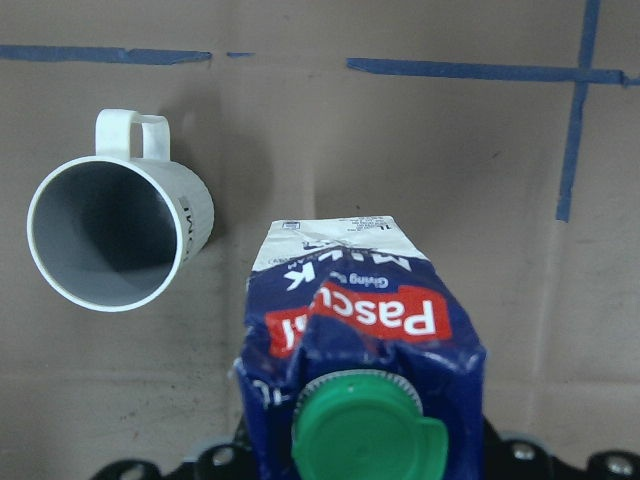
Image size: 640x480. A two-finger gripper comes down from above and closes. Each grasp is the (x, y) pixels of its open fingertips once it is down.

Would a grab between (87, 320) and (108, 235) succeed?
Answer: Yes

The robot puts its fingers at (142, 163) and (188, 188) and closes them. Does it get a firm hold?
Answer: No

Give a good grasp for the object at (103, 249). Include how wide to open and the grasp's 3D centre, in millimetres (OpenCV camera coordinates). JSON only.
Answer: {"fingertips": [[92, 147], [200, 264]], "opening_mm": 90, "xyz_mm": [-101, -20, 270]}

